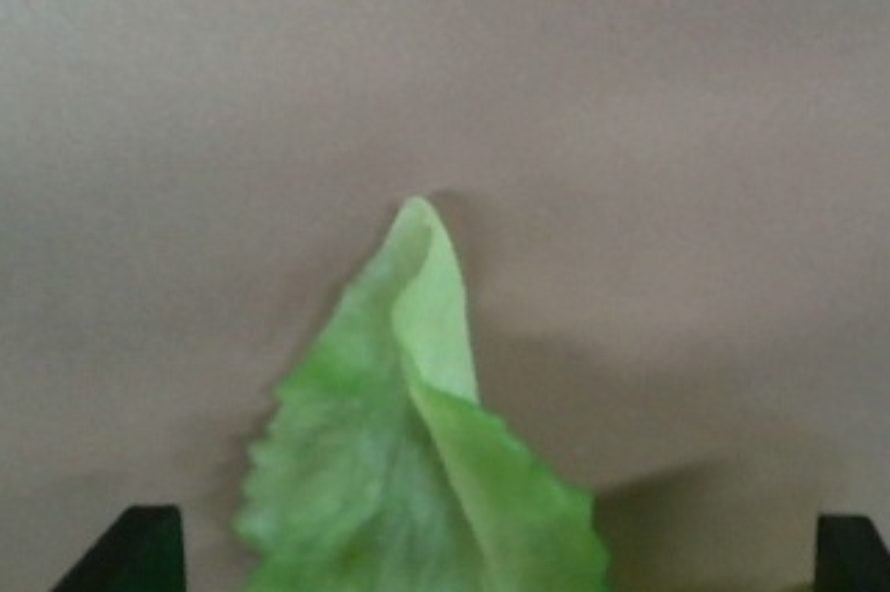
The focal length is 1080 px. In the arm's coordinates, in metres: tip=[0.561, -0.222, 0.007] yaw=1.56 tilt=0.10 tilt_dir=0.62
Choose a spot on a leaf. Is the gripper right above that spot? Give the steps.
Leaf: pixel (426, 557)
Going straight down, the gripper lands at: (509, 537)
Error right in the image ≈ -0.013 m
Error up in the image ≈ -0.002 m
Image right, in the arm's axes = (cos(yaw), sin(yaw)) = (cos(1.56), sin(1.56)) = (0.011, 1.000)
Image up, in the arm's axes = (-sin(yaw), cos(yaw)) = (-1.000, 0.011)
Move = error right × image right + error up × image up = -0.013 × (0.011, 1.000) + (-0.002) × (-1.000, 0.011) = (0.002, -0.013) m
Target = tip + move = (0.561, -0.222) + (0.002, -0.013) = (0.563, -0.235) m
Distance to move = √(0.002² + (-0.013)²) = 0.013 m
Lined up (within 0.02 m)? 0.013 < 0.02, so yes
